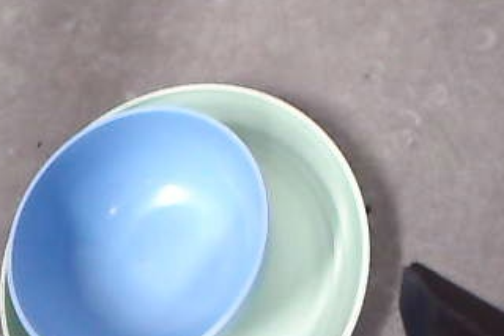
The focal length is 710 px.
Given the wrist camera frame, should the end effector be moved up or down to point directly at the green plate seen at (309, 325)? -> down
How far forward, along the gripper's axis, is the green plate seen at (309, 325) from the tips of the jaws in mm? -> 179 mm
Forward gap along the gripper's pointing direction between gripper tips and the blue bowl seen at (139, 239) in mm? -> 243 mm
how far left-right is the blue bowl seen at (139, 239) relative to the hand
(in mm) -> left by 14 mm
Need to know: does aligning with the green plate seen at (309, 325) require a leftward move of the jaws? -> no
